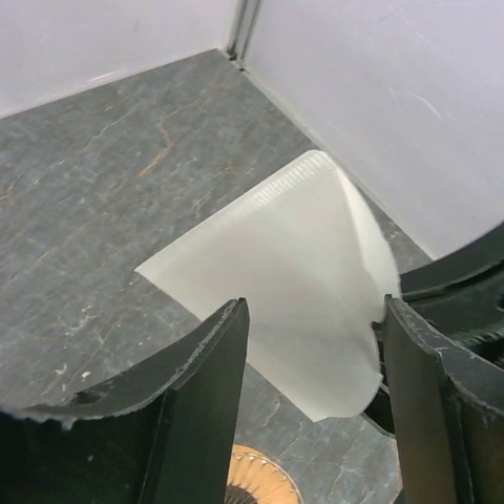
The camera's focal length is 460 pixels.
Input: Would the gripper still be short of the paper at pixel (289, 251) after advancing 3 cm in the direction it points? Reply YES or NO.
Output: NO
